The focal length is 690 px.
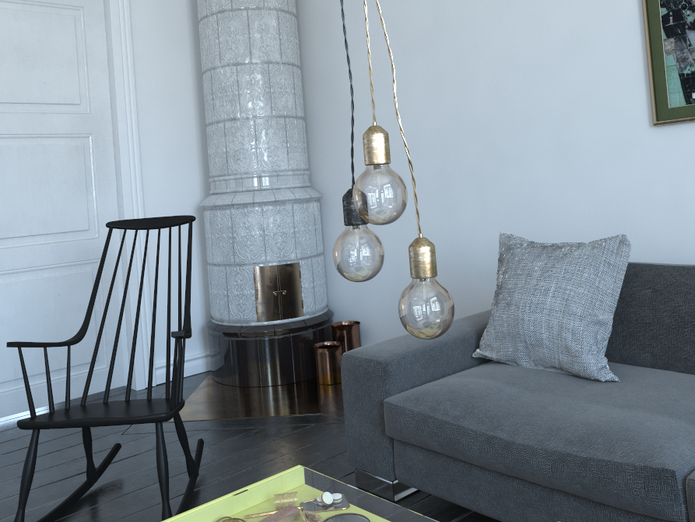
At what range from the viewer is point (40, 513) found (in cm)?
254

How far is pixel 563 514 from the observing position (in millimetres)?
1920

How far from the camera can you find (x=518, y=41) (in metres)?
3.09

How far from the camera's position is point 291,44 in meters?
3.94

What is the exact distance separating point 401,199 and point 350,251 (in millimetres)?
112

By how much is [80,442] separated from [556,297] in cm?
222

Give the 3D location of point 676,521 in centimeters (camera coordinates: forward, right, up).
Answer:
(168, 75, -59)

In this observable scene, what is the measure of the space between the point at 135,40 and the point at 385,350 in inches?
102

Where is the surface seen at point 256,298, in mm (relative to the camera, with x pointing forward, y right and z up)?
(3891, -511, -208)

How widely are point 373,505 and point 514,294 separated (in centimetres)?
974

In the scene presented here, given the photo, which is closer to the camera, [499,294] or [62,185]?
[499,294]

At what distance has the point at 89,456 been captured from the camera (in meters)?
2.66

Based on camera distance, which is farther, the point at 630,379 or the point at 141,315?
the point at 141,315

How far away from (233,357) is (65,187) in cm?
134

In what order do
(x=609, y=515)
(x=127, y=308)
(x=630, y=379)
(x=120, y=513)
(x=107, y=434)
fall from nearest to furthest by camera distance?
1. (x=609, y=515)
2. (x=630, y=379)
3. (x=120, y=513)
4. (x=107, y=434)
5. (x=127, y=308)

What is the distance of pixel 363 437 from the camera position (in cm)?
247

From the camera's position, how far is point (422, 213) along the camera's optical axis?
12.0 feet

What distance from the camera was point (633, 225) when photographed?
284 cm

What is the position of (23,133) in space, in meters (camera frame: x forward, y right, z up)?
(3.60, -1.75, 0.68)

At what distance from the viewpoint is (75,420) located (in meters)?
2.24

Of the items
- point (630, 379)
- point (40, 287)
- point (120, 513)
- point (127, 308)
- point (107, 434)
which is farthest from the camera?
point (127, 308)

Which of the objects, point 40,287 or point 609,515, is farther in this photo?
point 40,287

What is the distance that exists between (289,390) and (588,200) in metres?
1.85
